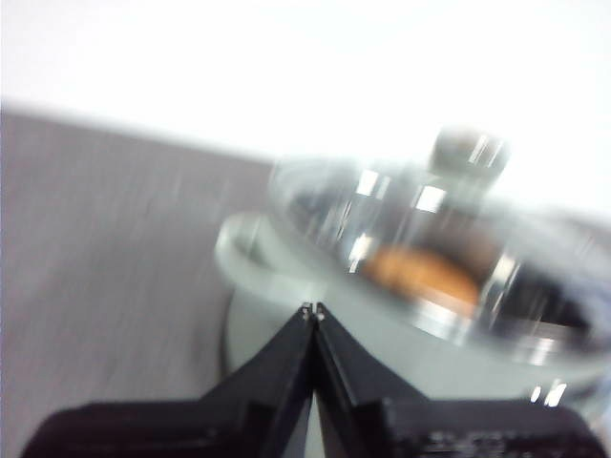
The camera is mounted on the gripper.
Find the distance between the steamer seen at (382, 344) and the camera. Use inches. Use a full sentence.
The distance between the lens and the steamer seen at (382, 344) is 8.0 in.
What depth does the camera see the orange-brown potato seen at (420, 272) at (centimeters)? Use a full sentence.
The orange-brown potato seen at (420, 272) appears at a camera distance of 33.9 cm.
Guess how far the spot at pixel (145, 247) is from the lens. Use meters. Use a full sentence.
Along the camera's viewing axis, the spot at pixel (145, 247) is 0.426 m out.
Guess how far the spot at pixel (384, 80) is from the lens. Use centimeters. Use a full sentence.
The spot at pixel (384, 80) has a depth from the camera of 77.7 cm.
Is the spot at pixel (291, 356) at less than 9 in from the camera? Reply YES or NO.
YES
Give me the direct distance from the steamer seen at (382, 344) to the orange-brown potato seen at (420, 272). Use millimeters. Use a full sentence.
The 3D distance between the steamer seen at (382, 344) and the orange-brown potato seen at (420, 272) comes to 148 mm.
